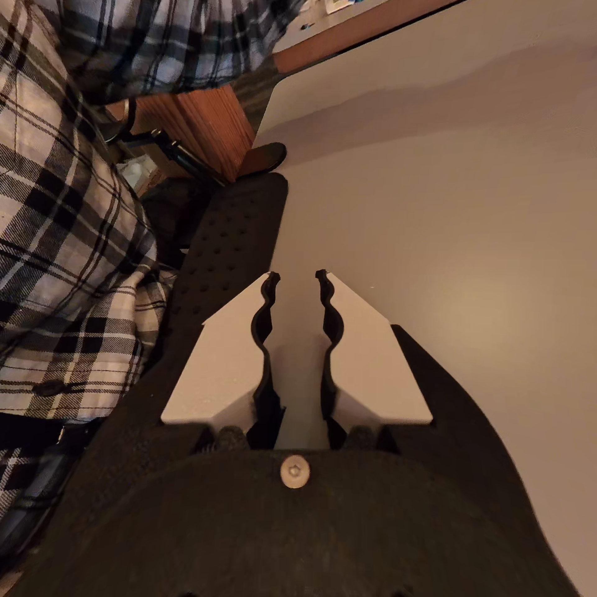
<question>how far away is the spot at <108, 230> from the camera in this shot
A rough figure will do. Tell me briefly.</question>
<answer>The spot at <108, 230> appears at a camera distance of 8in.</answer>
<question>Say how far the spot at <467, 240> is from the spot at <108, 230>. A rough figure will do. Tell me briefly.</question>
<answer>From the spot at <467, 240> to the spot at <108, 230> it is 11in.</answer>
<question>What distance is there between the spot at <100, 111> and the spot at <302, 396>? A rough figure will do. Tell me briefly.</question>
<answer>The actual distance between the spot at <100, 111> and the spot at <302, 396> is close to 22in.</answer>
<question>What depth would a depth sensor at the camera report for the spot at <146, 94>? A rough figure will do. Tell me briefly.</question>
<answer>In camera coordinates, the spot at <146, 94> has a depth of 11in.</answer>
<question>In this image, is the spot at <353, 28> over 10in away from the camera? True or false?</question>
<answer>True.</answer>
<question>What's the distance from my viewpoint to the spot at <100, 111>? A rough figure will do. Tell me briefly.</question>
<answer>The z-distance from the camera to the spot at <100, 111> is 16in.</answer>
